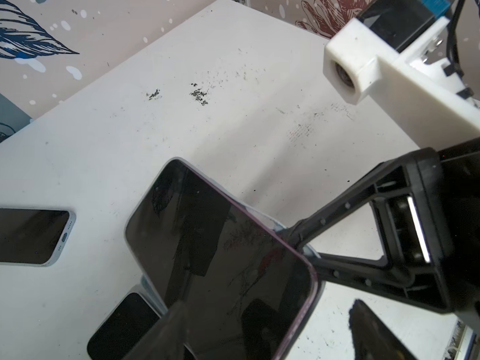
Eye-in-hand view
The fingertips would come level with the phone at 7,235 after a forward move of 0.190 metres.
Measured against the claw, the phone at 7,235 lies left.
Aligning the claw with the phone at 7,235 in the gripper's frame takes 0.356 metres to the left and 0.113 metres down.
